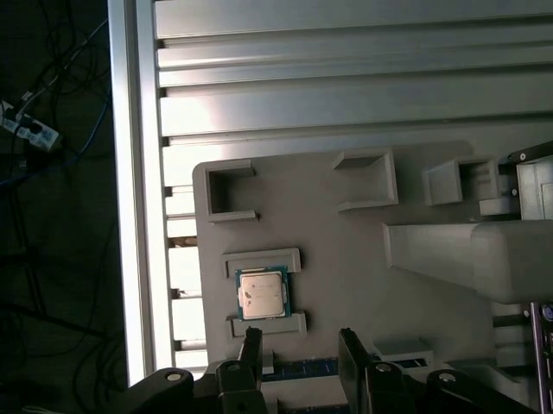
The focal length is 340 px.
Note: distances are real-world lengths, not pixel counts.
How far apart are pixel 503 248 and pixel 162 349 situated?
242mm

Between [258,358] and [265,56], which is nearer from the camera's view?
[258,358]

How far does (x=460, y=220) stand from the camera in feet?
0.858

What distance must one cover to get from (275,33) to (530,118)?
0.218 metres

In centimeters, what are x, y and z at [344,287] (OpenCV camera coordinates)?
(5.1, 5.8, 25.9)

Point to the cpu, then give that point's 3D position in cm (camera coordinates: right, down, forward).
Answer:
(262, 294), at (-1.0, 6.0, 24.5)

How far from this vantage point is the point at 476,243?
13.2 cm

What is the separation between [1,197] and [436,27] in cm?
132.7

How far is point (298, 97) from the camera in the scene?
0.272 m

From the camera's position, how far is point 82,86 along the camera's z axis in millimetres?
1130

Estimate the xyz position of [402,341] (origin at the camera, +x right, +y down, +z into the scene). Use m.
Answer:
(0.095, 0.098, 0.256)

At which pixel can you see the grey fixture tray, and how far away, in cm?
(346, 249), 26.0 cm

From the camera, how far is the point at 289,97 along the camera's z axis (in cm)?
27.1

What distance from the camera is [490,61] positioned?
274mm

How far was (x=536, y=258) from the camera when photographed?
4.75 inches

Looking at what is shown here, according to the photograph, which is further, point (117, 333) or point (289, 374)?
point (117, 333)

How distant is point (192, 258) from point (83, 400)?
3.811 ft

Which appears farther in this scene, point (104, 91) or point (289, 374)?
point (104, 91)

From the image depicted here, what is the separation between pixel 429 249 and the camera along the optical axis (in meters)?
0.188
